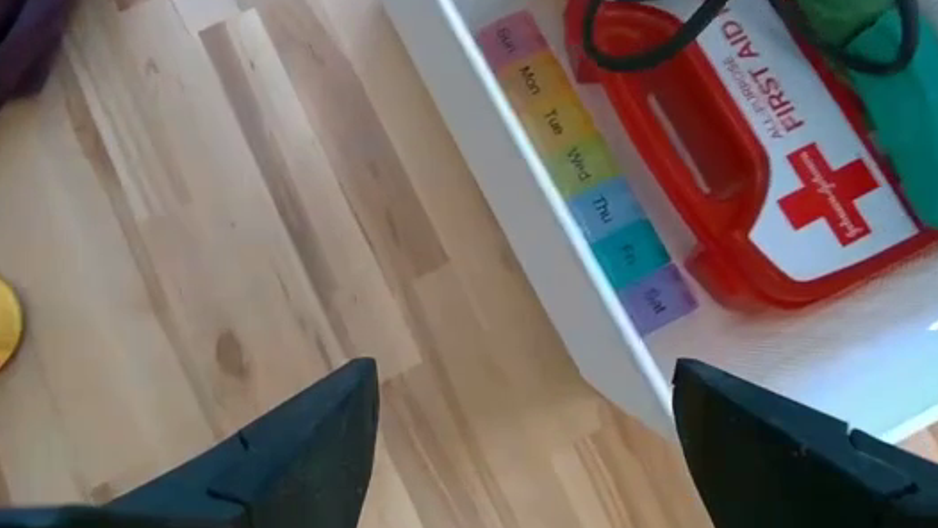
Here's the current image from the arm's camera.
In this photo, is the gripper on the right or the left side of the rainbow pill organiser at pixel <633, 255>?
left

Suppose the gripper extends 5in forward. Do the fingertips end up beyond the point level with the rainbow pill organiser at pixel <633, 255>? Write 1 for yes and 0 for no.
0

